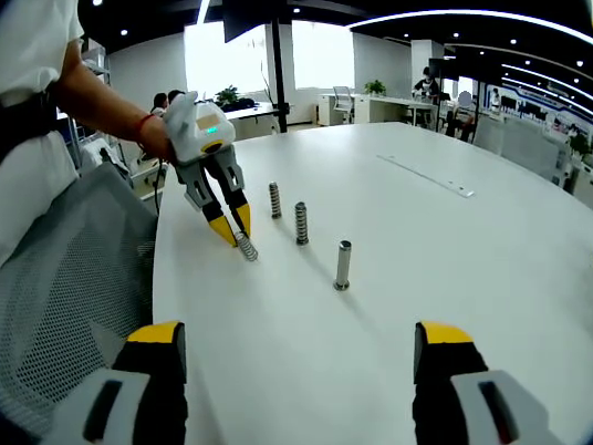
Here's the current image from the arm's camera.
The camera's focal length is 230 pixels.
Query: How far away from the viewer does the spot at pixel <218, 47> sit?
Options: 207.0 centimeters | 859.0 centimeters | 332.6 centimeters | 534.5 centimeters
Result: 332.6 centimeters
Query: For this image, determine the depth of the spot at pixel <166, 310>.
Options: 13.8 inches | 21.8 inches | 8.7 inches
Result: 8.7 inches
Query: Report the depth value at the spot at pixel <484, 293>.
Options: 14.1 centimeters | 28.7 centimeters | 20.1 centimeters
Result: 20.1 centimeters
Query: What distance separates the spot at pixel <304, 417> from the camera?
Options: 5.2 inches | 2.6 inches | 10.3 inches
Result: 5.2 inches
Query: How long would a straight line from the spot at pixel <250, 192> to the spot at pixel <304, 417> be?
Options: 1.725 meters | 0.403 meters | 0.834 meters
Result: 0.403 meters
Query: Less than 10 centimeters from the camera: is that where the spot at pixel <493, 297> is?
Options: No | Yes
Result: No
